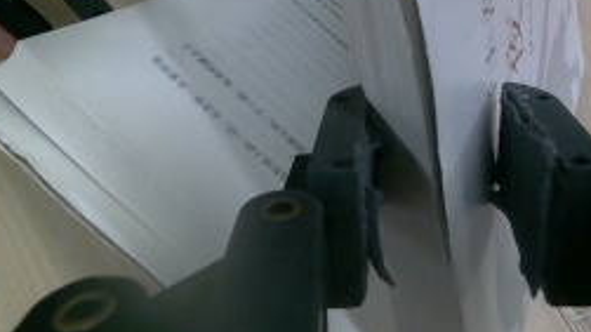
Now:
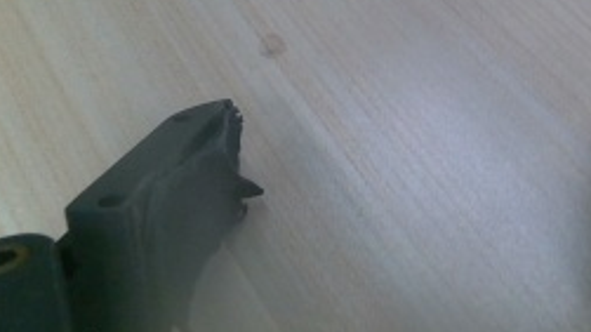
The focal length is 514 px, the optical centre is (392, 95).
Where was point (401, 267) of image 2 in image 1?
out of view
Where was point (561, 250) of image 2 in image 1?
out of view
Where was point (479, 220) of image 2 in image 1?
out of view
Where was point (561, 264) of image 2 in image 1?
out of view
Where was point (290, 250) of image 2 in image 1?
out of view
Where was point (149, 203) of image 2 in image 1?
on the gripper
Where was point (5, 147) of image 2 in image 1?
out of view
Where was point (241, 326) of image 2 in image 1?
out of view
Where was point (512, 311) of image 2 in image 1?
out of view
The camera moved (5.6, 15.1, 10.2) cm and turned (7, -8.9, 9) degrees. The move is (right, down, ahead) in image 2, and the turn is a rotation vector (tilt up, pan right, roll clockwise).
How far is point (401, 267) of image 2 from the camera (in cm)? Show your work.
Same point in image 1: out of view, so can't triangulate
Depth by eye: about 9.8 cm
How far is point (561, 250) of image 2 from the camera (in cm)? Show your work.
Same point in image 1: out of view, so can't triangulate
Depth by eye: about 9.9 cm
